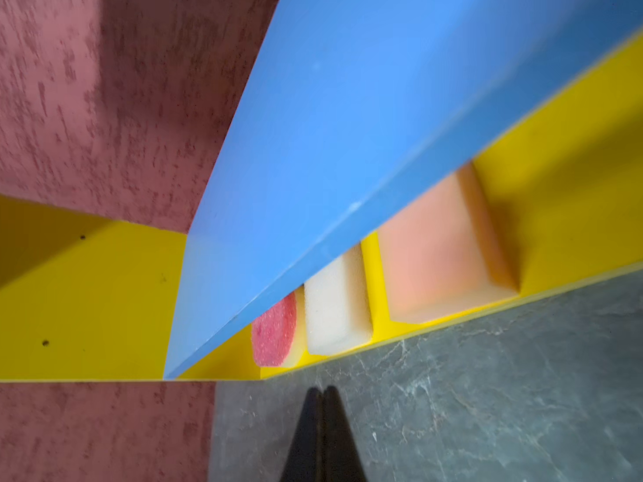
Relative to point x=353, y=397, point x=65, y=358 is further back by six centimetres.
Relative to point x=632, y=193, point x=189, y=393 is further back by fifty-eight centimetres.
Relative to point x=411, y=234, point x=82, y=265 is further back by twenty centimetres.
The estimated distance from point x=411, y=234 to point x=82, y=265 is forty-two centimetres.
The Euclidean distance from point x=353, y=397 to point x=517, y=190 measures twenty-one centimetres.
distance from point x=65, y=358 to point x=632, y=193 is roughly fifty centimetres
The z-distance from the camera to point x=517, y=190 is sixteen centimetres.
